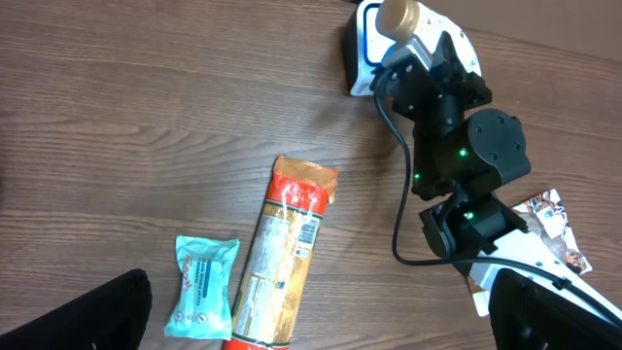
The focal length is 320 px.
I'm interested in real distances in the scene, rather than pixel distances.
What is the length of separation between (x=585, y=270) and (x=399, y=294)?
0.37m

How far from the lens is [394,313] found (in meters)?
0.49

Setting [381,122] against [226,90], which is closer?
[226,90]

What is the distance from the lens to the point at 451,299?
519mm

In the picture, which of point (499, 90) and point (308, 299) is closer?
point (308, 299)

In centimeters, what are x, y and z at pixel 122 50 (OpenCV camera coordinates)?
(-26.8, -17.7, 43.9)

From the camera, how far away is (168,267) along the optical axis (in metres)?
0.42

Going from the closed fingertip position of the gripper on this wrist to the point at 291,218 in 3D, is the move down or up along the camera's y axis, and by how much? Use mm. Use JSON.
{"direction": "down", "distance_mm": 25}

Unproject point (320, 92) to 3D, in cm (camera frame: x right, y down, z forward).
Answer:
(1.1, -13.2, 50.2)

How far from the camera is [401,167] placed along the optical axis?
1.715 feet

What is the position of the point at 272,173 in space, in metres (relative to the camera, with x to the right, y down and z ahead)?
(-0.061, -0.004, 0.470)

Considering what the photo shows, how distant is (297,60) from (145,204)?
1.014 feet

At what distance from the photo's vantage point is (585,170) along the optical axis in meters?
0.62

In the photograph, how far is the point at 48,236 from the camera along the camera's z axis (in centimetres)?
39.5

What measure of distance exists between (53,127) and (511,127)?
0.54 m

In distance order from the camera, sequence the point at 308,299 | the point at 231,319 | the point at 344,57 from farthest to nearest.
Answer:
the point at 344,57 → the point at 308,299 → the point at 231,319

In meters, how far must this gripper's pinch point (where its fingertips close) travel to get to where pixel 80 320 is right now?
0.06

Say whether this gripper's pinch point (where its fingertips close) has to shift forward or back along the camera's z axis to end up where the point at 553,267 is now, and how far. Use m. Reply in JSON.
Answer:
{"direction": "forward", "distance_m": 0.196}

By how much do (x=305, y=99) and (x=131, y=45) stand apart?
0.26 metres

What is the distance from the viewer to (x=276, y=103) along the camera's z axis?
0.48 m

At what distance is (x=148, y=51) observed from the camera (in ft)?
1.47

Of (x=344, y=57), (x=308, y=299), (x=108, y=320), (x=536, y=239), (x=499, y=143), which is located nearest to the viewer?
(x=108, y=320)

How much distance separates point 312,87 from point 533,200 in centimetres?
43.2

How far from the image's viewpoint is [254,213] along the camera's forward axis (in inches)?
18.05

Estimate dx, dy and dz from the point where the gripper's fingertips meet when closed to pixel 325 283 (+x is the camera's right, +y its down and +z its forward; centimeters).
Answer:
(1.8, 12.7, 37.7)

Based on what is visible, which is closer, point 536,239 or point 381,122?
point 536,239

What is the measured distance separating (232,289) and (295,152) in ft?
0.71
